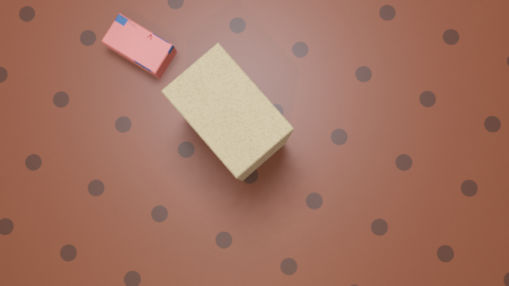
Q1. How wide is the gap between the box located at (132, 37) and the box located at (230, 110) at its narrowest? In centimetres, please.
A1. ~3.6 centimetres.

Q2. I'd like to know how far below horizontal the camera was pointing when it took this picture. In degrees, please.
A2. ~85°.

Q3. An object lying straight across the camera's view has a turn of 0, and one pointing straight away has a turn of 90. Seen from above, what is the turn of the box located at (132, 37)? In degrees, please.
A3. ~31°.

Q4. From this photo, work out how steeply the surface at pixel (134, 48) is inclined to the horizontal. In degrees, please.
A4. ~0°.

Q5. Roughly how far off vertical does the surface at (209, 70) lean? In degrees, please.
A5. ~90°.

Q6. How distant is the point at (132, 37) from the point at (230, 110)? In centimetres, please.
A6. ~13.5 centimetres.

